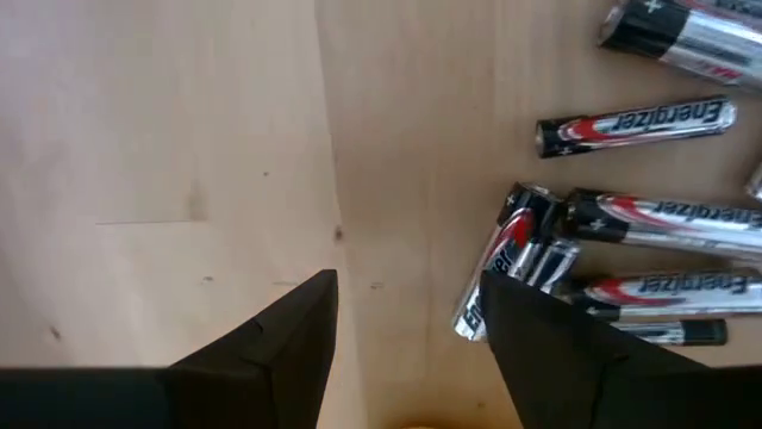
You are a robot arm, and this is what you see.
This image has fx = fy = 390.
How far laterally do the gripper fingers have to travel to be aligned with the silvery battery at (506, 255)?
right: 2.5 cm
